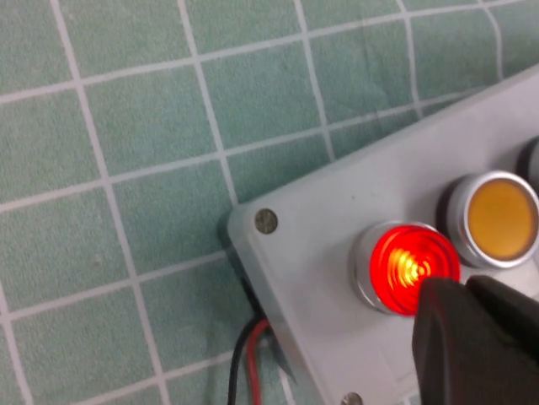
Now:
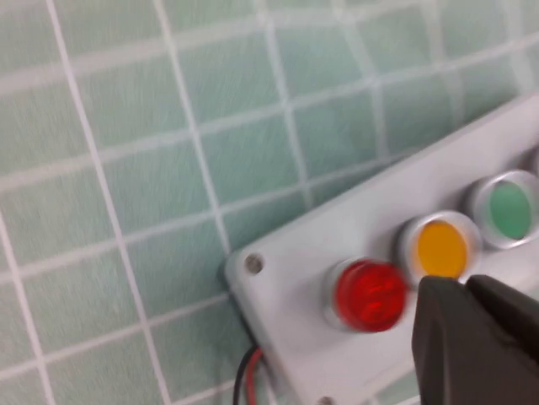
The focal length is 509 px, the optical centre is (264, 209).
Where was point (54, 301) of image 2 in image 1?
[25, 248]
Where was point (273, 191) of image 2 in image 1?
[287, 135]
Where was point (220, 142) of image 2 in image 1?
[228, 71]
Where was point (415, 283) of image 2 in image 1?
[462, 256]
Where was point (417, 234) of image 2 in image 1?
[472, 196]
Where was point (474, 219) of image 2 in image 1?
[534, 184]
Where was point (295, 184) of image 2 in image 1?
[314, 128]
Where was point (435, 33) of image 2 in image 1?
out of view
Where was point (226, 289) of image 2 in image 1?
[230, 245]
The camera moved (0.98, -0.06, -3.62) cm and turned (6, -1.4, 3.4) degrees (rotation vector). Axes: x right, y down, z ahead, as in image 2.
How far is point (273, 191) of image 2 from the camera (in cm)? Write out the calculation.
In image 1: (287, 135)
Lens distortion: small
Corrected for the turn = (287, 135) rotated by (-6, 1.4, -3.4) degrees = (296, 187)
Parallax in x = 296 - 273 = 23 px
Pixels from centre = 296 - 264 = 32 px
Depth = (focal length × move right - pixels from centre × move ahead) / parallax = (509 × 0.98 - 32 × (-3.62)) / 23 = (498.82 - (-115.84)) / 23 = 614.66 / 23 = 26.7 cm
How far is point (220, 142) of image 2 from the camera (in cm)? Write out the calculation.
In image 1: (228, 71)
Lens distortion: small
Corrected for the turn = (228, 71) rotated by (-6, 1.4, -3.4) degrees = (235, 129)
Parallax in x = 235 - 220 = 15 px
Pixels from centre = 235 - 264 = -29 px
Depth = (focal length × move right - pixels from centre × move ahead) / parallax = (509 × 0.98 - (-29) × (-3.62)) / 15 = (498.82 - 104.98) / 15 = 393.84 / 15 = 26.3 cm
